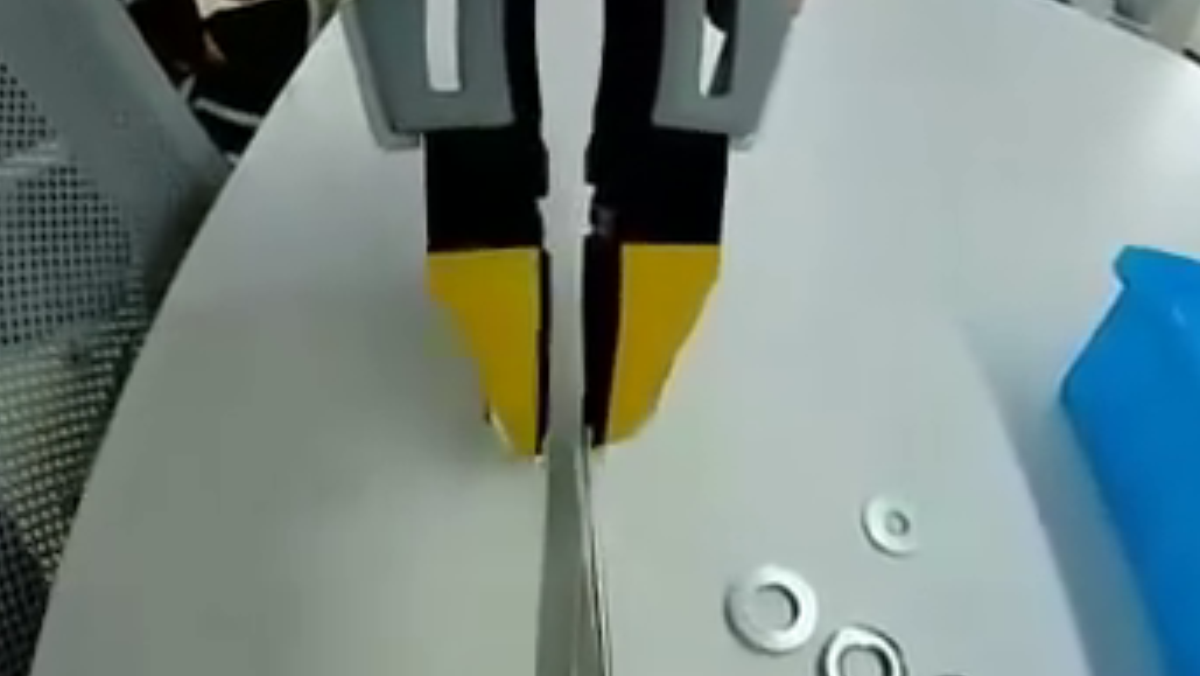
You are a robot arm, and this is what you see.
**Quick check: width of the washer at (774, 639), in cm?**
Roughly 1.9 cm

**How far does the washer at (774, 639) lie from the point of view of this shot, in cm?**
Roughly 14.2 cm

